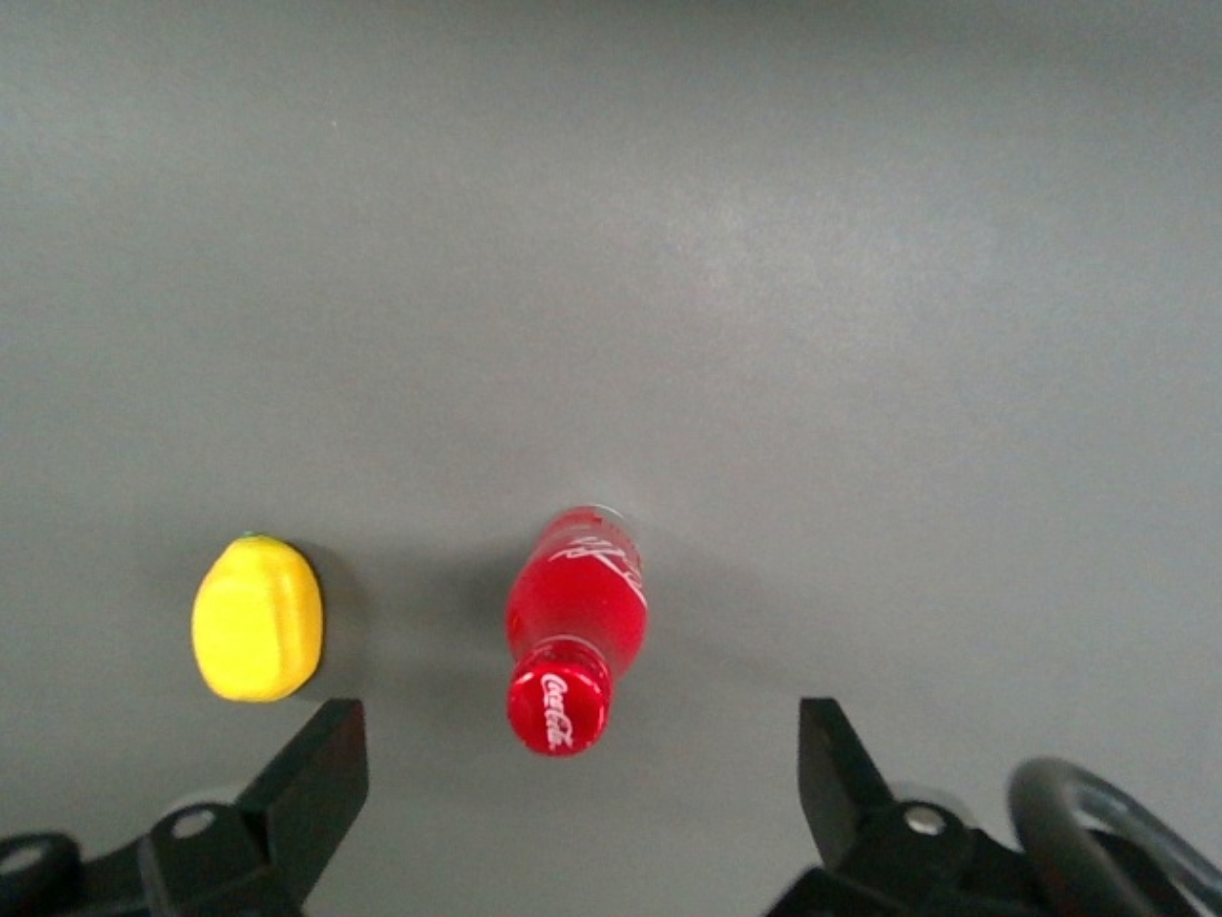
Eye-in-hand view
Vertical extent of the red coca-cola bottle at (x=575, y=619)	18.1 centimeters
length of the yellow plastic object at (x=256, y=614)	7.5 centimeters
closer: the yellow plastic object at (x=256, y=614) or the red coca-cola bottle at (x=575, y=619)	the red coca-cola bottle
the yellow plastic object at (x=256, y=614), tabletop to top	4.2 centimeters
